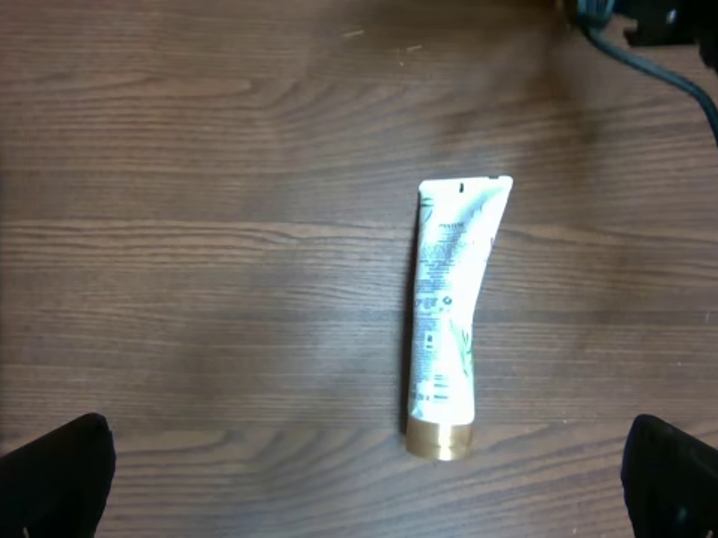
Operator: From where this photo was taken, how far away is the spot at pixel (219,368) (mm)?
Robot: 376
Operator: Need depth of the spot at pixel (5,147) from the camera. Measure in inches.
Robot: 15.2
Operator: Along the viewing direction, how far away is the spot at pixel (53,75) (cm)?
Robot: 39.7
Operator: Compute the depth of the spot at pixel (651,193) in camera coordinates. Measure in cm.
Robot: 42.3
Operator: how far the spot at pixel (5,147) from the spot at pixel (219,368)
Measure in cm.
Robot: 24.8
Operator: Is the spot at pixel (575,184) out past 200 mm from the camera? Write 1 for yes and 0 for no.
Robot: 1
